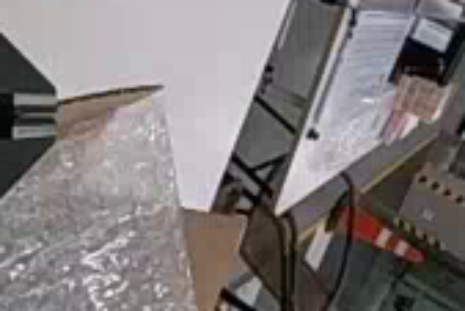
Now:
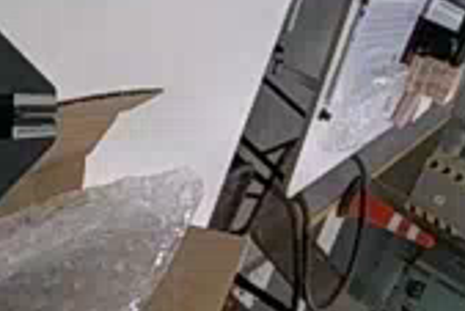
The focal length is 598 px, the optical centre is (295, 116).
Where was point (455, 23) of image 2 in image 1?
[442, 43]
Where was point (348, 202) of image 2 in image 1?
[336, 217]
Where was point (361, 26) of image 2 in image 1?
[349, 47]
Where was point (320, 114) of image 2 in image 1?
[308, 133]
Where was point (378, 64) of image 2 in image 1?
[366, 84]
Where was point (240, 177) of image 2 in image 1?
[230, 193]
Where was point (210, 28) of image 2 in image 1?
[201, 57]
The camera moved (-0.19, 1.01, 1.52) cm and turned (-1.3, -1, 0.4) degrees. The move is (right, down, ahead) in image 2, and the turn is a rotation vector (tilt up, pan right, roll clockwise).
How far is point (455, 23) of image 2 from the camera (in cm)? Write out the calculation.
In image 1: (442, 43)
Lens distortion: small
With the camera's turn undone = (442, 43) rotated by (1.3, 1, -0.4) degrees = (453, 28)
Shift in y = 28 − 23 = 5 px, too small to triangulate
Estimated depth ≈ 140.6 cm
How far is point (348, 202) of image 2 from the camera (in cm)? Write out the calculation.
In image 1: (336, 217)
Lens distortion: small
With the camera's turn undone = (336, 217) rotated by (1.3, 1, -0.4) degrees = (347, 203)
Shift in x = 347 − 348 = -1 px, too small to triangulate
Estimated depth ≈ 515.0 cm
